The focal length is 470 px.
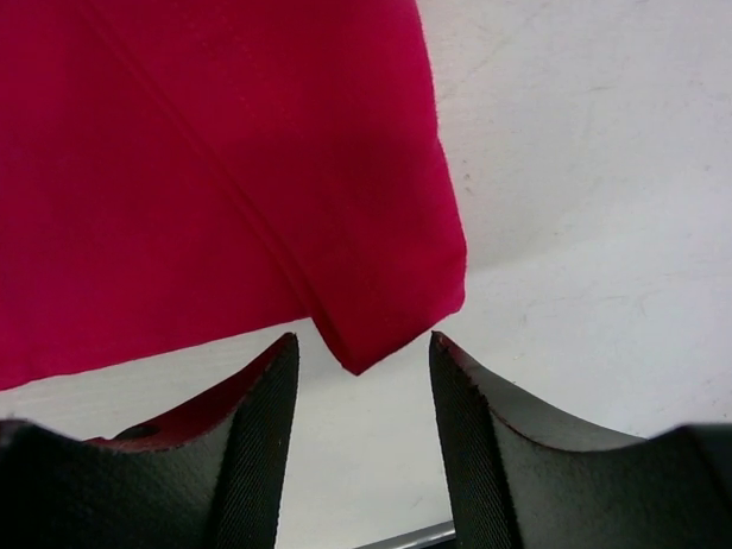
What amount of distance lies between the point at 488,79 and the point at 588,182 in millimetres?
58

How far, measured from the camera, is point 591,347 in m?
0.223

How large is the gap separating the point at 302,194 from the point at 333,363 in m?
0.074

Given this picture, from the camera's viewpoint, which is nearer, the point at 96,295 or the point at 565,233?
the point at 96,295

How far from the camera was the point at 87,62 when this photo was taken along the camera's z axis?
0.328 ft

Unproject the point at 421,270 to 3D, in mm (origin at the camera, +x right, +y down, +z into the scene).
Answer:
(18, -1, 157)

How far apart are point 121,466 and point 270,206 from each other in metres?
0.093

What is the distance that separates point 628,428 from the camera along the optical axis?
0.290 m

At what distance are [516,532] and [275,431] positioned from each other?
0.064m

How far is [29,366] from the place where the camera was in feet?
0.461

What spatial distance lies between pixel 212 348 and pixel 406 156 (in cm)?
9.1

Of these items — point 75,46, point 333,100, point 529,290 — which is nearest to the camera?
point 75,46

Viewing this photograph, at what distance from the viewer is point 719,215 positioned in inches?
7.55

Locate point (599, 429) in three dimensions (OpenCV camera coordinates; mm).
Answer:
(40, 26, 78)

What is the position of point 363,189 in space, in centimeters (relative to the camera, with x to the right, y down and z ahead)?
(-0.1, -2.4, 13.5)

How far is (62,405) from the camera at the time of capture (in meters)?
0.155

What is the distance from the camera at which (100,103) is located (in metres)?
0.105

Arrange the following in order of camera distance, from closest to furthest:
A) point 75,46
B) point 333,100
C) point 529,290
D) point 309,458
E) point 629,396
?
point 75,46, point 333,100, point 529,290, point 309,458, point 629,396

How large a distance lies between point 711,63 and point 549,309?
0.333 feet

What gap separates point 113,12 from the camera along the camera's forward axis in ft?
0.316

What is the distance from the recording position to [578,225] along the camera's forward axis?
0.172 meters

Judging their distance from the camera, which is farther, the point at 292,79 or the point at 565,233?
the point at 565,233

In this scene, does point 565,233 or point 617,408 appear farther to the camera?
point 617,408
